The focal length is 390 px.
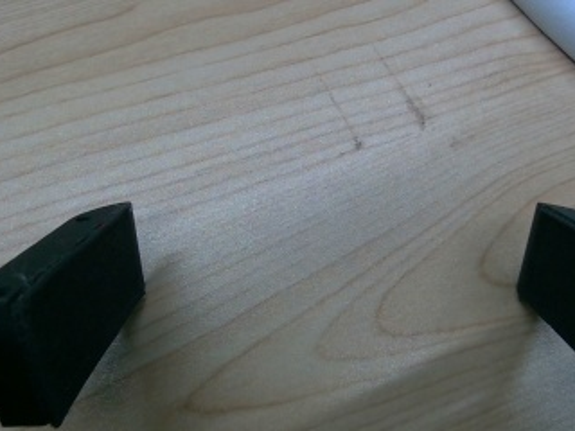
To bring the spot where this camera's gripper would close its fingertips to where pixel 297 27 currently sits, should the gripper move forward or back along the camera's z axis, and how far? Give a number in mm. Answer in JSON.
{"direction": "forward", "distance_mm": 19}

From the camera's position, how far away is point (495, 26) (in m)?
0.130

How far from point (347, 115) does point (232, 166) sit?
0.038 metres

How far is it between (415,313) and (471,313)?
0.013 metres

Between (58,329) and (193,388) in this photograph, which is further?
(193,388)

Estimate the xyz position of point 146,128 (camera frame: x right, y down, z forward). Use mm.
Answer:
(-42, -26, 117)

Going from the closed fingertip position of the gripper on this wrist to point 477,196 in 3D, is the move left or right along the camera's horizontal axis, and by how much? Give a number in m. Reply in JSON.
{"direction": "right", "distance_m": 0.039}

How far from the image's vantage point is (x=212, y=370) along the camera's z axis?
0.291ft

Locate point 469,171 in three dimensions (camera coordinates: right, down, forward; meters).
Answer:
(0.051, -0.012, 0.108)

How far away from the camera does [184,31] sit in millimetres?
133

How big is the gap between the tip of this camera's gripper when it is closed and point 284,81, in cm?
5.2

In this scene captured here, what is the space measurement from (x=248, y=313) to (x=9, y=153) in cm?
8.5

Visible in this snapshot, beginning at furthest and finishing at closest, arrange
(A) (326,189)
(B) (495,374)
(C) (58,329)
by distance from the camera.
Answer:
(A) (326,189)
(B) (495,374)
(C) (58,329)

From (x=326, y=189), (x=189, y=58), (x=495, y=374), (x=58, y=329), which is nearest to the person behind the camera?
(x=58, y=329)

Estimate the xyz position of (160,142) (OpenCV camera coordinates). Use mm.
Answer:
(-37, -21, 114)

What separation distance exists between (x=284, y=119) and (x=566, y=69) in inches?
3.64

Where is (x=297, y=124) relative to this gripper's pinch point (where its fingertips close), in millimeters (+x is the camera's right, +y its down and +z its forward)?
(-10, -34, 2)

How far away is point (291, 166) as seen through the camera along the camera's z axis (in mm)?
110

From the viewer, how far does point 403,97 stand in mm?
119

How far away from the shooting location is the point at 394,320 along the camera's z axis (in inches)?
3.61

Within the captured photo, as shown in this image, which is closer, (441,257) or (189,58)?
(441,257)

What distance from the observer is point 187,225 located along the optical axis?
4.08 inches

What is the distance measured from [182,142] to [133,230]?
39mm

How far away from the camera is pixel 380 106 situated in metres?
0.117

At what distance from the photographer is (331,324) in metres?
0.092
